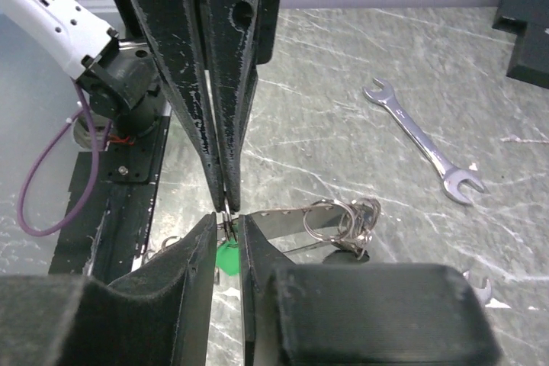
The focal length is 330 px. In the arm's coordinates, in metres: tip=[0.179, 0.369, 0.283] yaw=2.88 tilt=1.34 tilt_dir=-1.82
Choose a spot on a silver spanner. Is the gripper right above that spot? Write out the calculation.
Silver spanner: pixel (456, 175)
Where the gripper would land: (249, 301)
Offset right in the image ≈ 0.277 m
Offset up in the image ≈ 0.153 m
Image right, in the arm's axes = (cos(yaw), sin(yaw)) = (cos(2.88), sin(2.88)) = (-0.966, 0.259)
Image up, in the arm's axes = (-sin(yaw), cos(yaw)) = (-0.259, -0.966)
Move = offset right · image right + offset up · image up = 0.277 · (-0.966, 0.259) + 0.153 · (-0.259, -0.966) = (-0.307, -0.076) m
Target = tip + move = (0.179, 0.369) + (-0.307, -0.076) = (-0.128, 0.293) m
Length of the move = √((-0.307)² + (-0.076)²) = 0.316 m
Lined up (within 0.02 m)? 0.316 ≥ 0.02, so no
